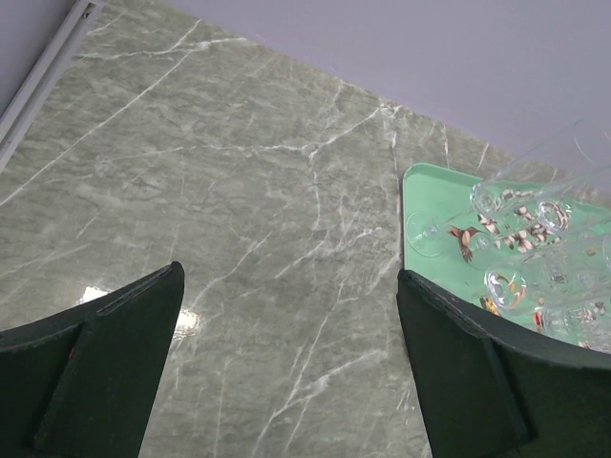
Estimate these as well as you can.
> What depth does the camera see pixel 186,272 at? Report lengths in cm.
Around 41.4 cm
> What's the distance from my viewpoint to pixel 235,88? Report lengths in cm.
Around 51.4 cm
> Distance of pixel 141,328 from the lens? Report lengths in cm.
Around 11.3 cm
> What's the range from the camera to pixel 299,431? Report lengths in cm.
Around 39.9 cm
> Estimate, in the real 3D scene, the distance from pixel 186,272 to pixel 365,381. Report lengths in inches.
Around 9.6 in
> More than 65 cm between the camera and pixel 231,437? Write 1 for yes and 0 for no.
0
